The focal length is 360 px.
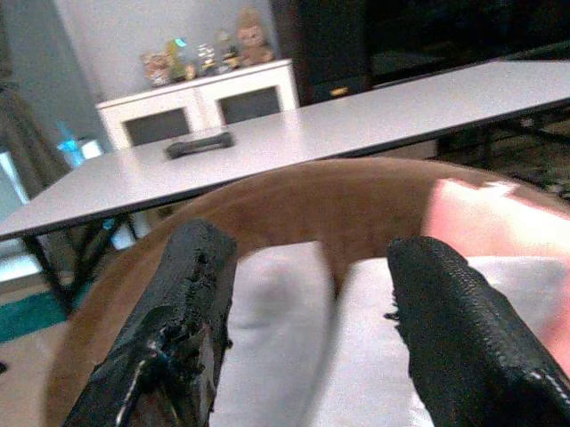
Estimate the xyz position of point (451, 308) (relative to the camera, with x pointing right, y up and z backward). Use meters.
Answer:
(0.030, -0.018, -0.066)

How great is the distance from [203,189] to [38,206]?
0.444 metres

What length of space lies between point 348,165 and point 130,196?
19.24 inches

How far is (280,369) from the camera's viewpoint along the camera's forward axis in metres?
0.361

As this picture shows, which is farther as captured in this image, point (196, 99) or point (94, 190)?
point (196, 99)

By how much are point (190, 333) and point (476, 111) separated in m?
0.972

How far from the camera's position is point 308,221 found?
66.9 centimetres

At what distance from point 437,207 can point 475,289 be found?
0.506 m

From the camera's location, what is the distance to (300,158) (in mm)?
816

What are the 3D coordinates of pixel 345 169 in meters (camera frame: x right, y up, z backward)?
(0.116, 0.080, -0.719)

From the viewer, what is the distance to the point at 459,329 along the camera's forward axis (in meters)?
0.063

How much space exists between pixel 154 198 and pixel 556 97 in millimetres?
938

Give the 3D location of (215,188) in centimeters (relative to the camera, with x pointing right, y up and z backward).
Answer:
(-15.4, 4.7, -78.1)

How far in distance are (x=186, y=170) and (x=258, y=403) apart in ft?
2.181

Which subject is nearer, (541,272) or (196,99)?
(541,272)

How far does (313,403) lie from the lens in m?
0.362

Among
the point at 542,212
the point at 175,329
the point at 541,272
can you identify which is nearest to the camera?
the point at 175,329

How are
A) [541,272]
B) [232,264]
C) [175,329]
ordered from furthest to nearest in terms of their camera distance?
1. [541,272]
2. [232,264]
3. [175,329]

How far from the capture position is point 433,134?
81.5 cm

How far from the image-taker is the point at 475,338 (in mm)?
60

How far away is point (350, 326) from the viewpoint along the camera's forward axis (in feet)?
1.364

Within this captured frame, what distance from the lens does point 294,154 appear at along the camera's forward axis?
0.854m

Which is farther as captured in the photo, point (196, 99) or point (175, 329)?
point (196, 99)
